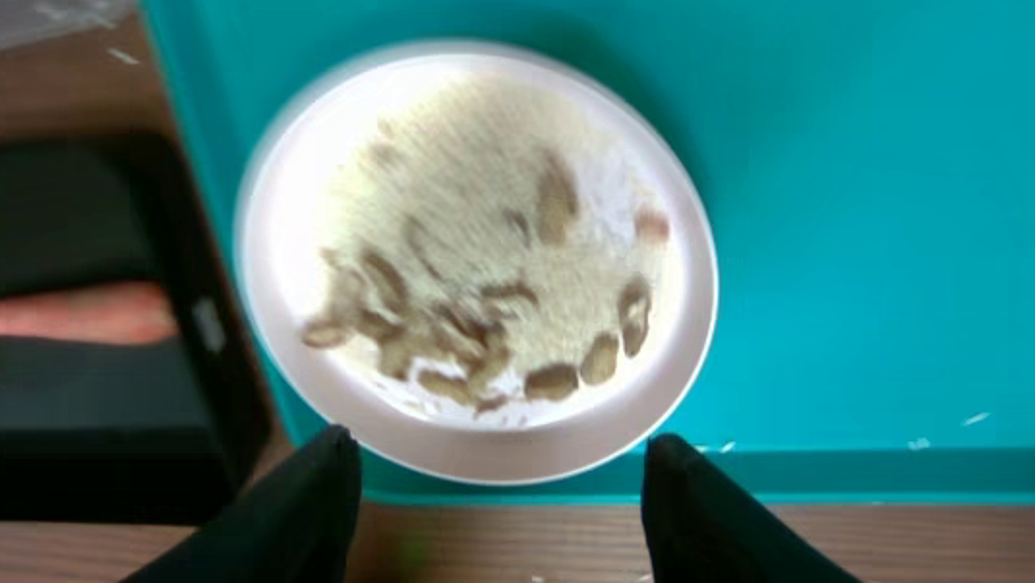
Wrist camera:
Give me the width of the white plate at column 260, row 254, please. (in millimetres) Around 182 mm, I'd say.
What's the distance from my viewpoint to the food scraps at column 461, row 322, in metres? 0.248 m or so.
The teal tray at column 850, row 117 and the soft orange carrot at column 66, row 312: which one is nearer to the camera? The teal tray, by the look of it.
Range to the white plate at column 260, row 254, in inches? Approximately 9.9 in.
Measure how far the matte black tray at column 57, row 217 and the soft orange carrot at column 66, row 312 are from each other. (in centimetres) About 4.4 cm.
